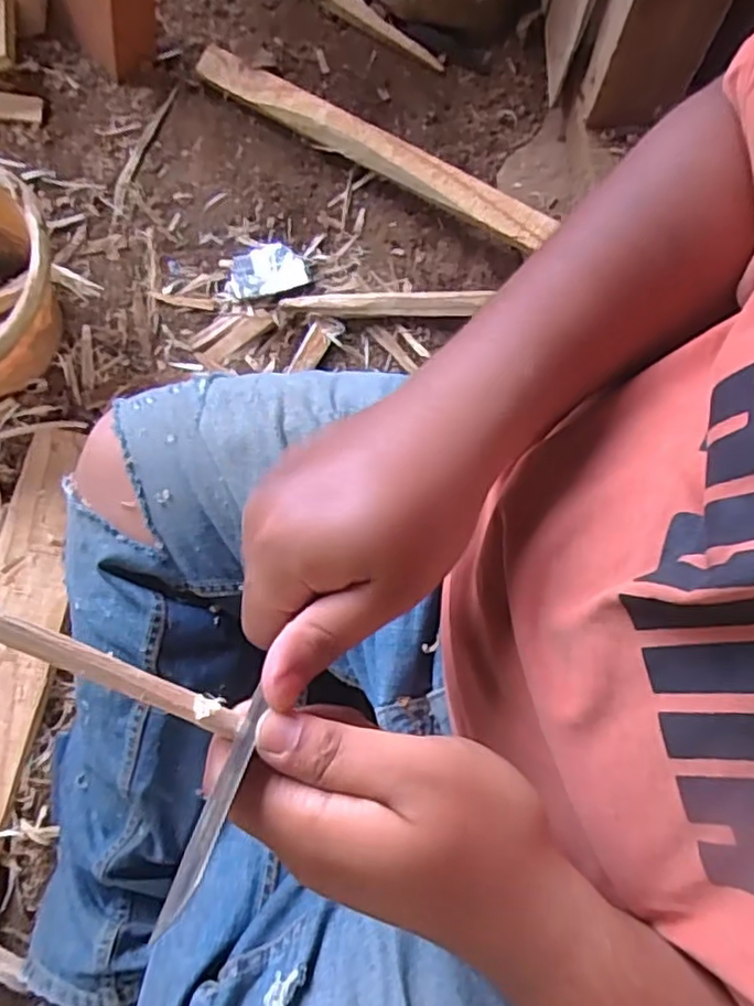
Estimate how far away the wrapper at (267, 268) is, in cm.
82.1
